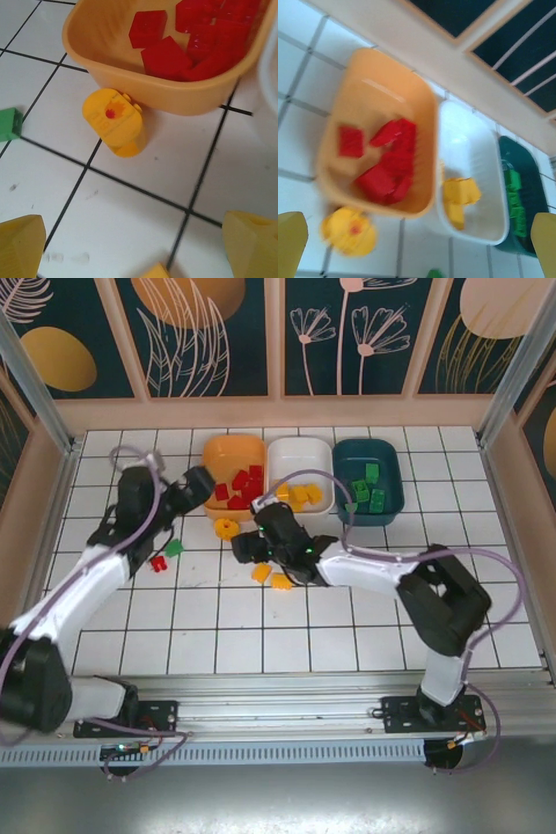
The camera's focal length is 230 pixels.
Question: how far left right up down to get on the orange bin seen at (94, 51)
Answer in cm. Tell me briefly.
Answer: Roughly 4 centimetres left and 5 centimetres up.

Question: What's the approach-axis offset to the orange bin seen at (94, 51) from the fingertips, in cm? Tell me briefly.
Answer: Looks like 19 centimetres.

